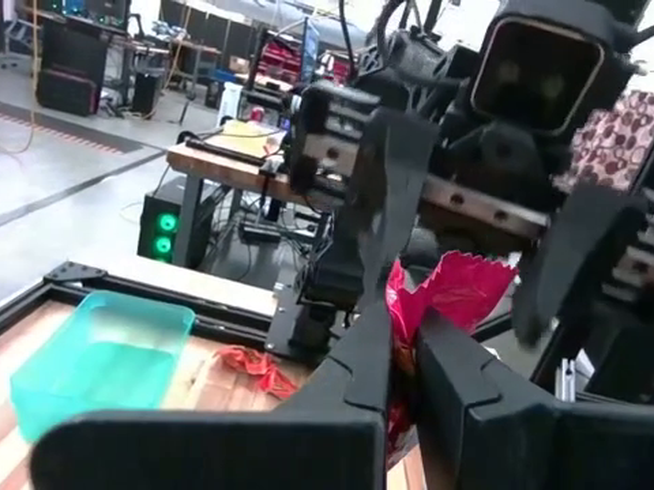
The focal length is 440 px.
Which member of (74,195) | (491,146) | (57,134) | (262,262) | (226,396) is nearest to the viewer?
(491,146)

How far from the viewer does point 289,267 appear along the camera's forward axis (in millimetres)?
2684

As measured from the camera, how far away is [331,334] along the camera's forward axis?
64.6cm

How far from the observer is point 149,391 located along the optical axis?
51.9cm

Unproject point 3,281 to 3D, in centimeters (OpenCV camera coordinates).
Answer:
(-148.3, 16.7, 211.9)

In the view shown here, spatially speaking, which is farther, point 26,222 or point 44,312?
point 26,222

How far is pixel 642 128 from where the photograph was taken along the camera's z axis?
119.56 inches

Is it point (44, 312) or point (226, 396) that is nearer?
point (226, 396)

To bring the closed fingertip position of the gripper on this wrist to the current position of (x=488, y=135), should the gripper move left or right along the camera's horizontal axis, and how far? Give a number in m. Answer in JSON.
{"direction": "right", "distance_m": 0.054}

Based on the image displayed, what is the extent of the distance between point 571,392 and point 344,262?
0.383m

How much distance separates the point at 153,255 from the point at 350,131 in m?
2.194

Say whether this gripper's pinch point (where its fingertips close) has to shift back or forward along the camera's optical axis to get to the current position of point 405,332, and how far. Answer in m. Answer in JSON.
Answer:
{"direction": "back", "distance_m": 0.019}

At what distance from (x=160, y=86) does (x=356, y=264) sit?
556.4 cm

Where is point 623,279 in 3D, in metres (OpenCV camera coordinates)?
(0.133, 0.016, 0.187)

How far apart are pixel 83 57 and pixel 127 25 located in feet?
1.894

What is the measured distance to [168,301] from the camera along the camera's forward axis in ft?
2.252

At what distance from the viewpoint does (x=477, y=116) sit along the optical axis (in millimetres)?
204

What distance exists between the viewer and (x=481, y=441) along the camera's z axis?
0.176ft

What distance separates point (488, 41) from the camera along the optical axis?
18.0 centimetres

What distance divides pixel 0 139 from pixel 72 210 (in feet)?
4.668

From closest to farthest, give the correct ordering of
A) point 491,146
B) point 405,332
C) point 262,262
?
point 405,332, point 491,146, point 262,262

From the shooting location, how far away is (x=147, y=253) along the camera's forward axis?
2238mm

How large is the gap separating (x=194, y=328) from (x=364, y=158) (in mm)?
521

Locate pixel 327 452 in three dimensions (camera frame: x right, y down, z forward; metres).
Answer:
(0.000, 0.017, 0.035)

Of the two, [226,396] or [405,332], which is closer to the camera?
[405,332]

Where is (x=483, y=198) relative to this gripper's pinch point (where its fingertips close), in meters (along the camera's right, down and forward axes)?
(0.052, -0.041, 0.086)

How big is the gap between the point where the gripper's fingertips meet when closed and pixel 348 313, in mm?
570
